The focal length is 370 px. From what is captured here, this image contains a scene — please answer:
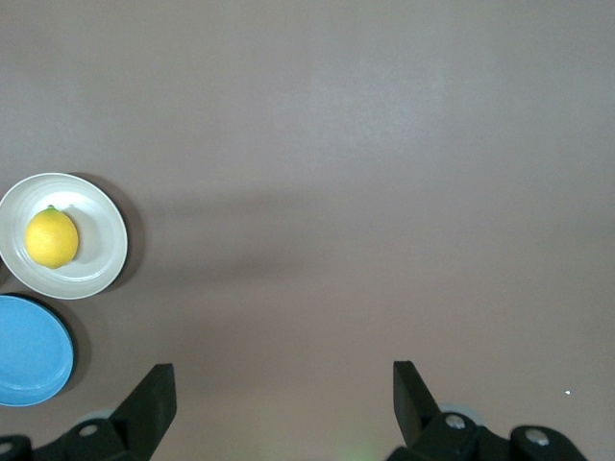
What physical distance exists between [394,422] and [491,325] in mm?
238

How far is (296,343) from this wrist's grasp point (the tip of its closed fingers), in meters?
0.47

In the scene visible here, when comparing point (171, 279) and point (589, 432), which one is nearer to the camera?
point (171, 279)

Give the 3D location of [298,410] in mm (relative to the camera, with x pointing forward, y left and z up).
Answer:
(642, 20, -310)

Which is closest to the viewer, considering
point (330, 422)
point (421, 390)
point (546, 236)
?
point (421, 390)

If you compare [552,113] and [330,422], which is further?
[330,422]

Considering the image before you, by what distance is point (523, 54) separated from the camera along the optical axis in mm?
532

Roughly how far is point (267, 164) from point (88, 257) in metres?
0.31

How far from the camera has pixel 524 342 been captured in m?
0.62

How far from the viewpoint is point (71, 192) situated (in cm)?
55.6

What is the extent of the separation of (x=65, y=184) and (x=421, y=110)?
54.1cm

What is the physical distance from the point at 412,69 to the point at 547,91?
203 mm

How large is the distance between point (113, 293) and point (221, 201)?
235mm

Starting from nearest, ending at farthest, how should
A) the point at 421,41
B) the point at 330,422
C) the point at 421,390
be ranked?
1. the point at 421,390
2. the point at 421,41
3. the point at 330,422

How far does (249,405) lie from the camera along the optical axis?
639 millimetres

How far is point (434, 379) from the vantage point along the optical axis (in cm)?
63.5

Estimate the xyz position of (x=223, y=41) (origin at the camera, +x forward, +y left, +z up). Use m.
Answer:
(0.525, 0.123, 0.271)

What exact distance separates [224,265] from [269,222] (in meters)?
0.10

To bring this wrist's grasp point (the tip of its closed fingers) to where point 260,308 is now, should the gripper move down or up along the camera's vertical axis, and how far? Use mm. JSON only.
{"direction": "down", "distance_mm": 65}

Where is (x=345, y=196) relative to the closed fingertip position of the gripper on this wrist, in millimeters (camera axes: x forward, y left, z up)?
(408, -65, 114)

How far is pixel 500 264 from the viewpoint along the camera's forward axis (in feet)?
1.96

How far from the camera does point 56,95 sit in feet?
1.76

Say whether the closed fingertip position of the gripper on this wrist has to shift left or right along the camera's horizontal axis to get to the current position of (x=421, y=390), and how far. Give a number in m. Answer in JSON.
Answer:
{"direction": "right", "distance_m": 0.048}

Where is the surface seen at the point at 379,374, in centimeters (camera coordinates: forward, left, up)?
(63.0, -11.8, -24.2)

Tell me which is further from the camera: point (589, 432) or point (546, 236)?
point (589, 432)

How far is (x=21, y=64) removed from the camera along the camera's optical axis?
1.733 ft

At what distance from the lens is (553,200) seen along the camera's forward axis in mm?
576
